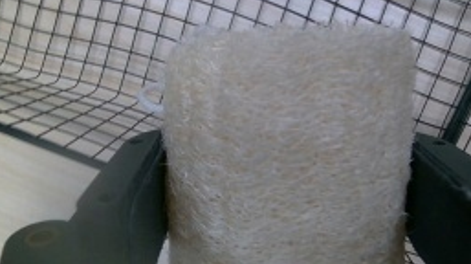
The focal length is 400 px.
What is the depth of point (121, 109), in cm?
24.4
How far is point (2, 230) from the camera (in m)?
0.27
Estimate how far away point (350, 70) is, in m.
0.07
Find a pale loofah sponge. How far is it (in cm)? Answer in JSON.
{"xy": [290, 189], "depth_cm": 7.8}
